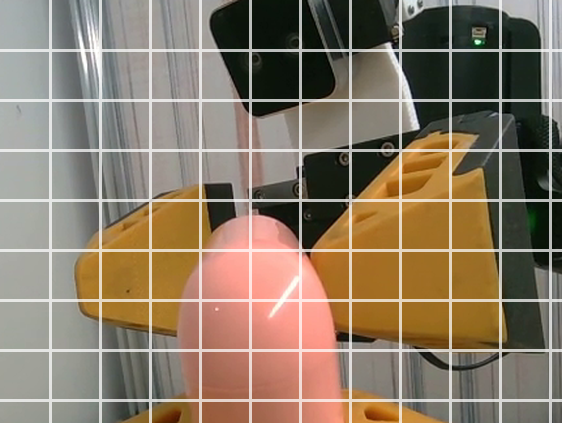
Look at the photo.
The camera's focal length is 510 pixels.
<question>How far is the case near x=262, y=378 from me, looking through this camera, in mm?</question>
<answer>Approximately 59mm.</answer>
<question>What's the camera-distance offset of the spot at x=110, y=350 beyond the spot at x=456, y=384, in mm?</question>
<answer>Approximately 199mm.</answer>
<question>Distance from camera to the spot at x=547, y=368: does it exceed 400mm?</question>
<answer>Yes.</answer>
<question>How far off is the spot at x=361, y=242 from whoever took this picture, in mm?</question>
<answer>Approximately 93mm.</answer>
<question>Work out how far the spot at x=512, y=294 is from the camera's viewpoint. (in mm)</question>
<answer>Approximately 101mm.</answer>
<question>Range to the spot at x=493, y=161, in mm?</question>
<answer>Approximately 106mm.</answer>
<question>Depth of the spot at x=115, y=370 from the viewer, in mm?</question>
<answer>Approximately 934mm.</answer>
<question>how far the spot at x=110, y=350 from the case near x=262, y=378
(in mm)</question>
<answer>Approximately 955mm.</answer>
